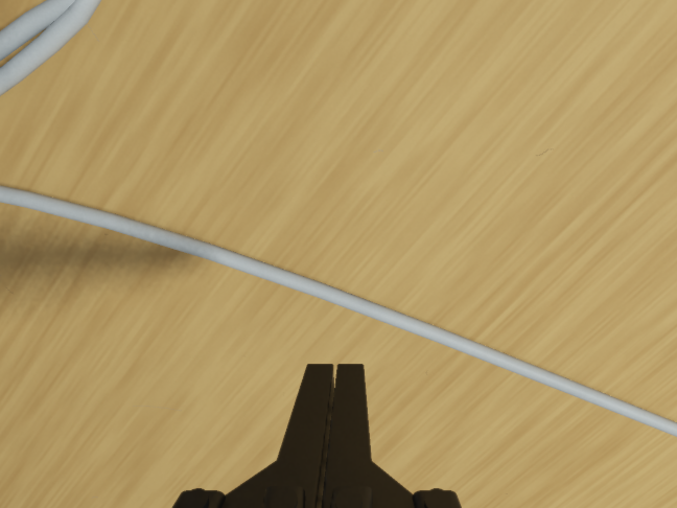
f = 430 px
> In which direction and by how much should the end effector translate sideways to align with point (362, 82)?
Right 0.6 centimetres.
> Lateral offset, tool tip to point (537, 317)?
Right 8.8 centimetres.
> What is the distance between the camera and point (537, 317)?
~20.3 centimetres.
